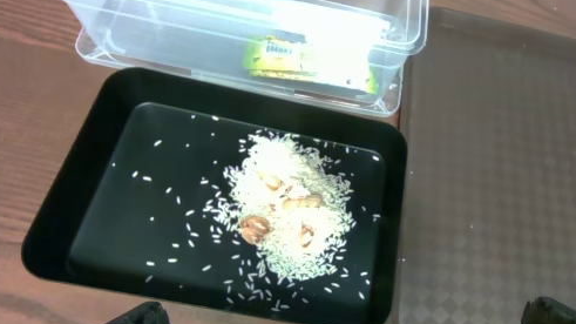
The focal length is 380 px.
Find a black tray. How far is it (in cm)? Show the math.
Position in the image: (95, 238)
Edge pixels: (201, 305), (239, 92)
Apparent size = √((239 − 201)² + (305 − 92)²) = 216 px
Physical size ≈ 19.1 cm
Distance = focal length × physical size / apparent size = 380 × 19.1 / 216 = 33.6 cm
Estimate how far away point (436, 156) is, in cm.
39.8
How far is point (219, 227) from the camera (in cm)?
33.3
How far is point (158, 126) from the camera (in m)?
0.360
